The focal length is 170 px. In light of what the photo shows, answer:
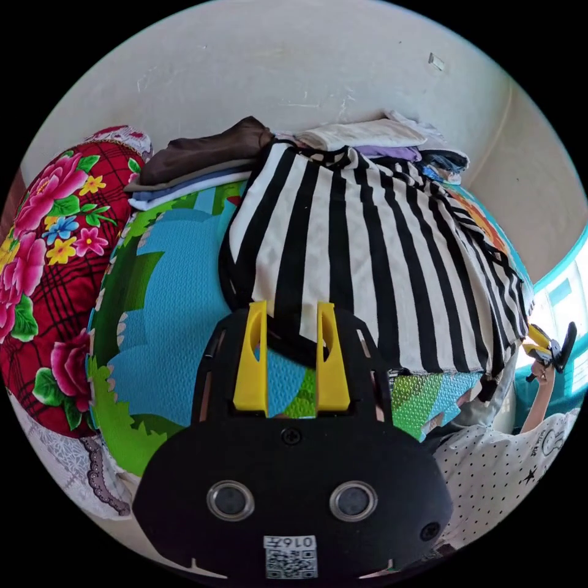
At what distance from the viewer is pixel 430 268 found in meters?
0.315

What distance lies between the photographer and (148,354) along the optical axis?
20.8 cm

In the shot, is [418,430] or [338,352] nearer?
[338,352]

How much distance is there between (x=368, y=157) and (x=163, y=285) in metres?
0.818

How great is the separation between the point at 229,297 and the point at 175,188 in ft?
1.411

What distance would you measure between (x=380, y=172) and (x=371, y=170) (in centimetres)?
3.3

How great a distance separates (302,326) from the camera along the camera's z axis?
236mm

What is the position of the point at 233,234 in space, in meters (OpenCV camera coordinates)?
(-0.124, -0.128, 0.309)

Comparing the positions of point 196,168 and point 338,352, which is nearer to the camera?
point 338,352

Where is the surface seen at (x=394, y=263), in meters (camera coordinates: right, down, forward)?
(0.198, -0.075, 0.313)

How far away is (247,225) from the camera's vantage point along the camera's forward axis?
1.061 feet

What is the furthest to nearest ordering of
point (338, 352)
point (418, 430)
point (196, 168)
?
point (196, 168) > point (418, 430) > point (338, 352)

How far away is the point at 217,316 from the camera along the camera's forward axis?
252mm

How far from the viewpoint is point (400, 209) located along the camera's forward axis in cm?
40.9

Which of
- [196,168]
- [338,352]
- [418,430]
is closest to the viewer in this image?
[338,352]

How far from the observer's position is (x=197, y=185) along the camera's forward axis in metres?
0.395

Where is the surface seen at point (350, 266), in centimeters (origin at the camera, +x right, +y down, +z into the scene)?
(9.7, -6.2, 30.1)

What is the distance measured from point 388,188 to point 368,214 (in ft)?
0.725

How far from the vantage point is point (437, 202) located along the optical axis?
435 millimetres

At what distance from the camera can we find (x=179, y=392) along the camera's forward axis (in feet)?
0.636

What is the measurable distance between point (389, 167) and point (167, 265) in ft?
2.700

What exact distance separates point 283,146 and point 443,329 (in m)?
0.660

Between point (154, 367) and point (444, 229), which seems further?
point (444, 229)
